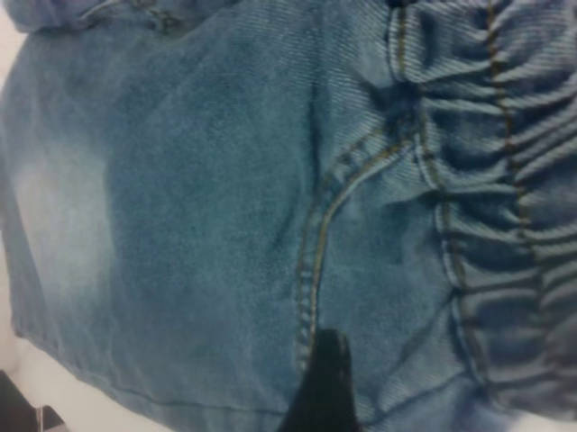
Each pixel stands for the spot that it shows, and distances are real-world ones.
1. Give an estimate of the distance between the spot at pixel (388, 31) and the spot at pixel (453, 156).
The distance is about 3.7 cm.
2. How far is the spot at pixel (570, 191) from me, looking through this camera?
It's about 12.7 cm away.
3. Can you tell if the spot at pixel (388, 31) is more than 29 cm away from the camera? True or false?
false
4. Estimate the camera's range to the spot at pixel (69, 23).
About 29.6 cm from the camera.
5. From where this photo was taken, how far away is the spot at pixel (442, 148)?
Maybe 14.4 cm.
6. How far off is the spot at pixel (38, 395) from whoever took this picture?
Roughly 46.9 cm from the viewpoint.
